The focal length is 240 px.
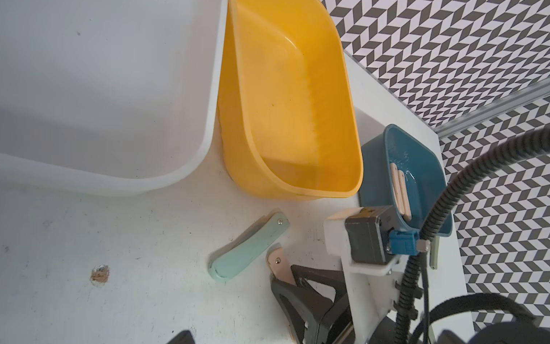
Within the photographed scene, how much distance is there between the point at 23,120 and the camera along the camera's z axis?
0.180 m

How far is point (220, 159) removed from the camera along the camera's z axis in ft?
0.842

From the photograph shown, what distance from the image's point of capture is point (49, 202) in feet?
0.570

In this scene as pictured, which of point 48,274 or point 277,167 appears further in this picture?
point 277,167

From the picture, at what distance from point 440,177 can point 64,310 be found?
23.18 inches

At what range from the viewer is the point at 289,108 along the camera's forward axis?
33.3 cm

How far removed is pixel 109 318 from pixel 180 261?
5.5 cm

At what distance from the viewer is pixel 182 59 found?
0.860ft

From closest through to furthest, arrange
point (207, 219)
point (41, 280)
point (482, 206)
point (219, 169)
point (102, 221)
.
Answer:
point (41, 280)
point (102, 221)
point (207, 219)
point (219, 169)
point (482, 206)

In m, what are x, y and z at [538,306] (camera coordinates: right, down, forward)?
(0.670, 0.317, 0.519)

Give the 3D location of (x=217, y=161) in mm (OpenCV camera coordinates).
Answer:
(-56, -8, 254)

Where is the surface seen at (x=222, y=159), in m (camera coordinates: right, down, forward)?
(-0.051, -0.010, 0.258)

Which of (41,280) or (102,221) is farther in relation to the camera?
(102,221)

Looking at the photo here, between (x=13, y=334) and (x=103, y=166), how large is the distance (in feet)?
0.342

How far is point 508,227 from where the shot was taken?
59.9 centimetres

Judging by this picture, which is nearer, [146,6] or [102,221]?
[102,221]

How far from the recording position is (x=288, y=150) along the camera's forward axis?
0.311m

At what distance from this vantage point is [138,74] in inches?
9.16

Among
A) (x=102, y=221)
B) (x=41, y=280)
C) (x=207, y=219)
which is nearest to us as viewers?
(x=41, y=280)

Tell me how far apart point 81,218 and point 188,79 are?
145 millimetres

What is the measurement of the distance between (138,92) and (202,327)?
0.194 metres

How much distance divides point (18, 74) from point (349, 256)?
251 millimetres

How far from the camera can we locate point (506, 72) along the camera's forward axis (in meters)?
0.560
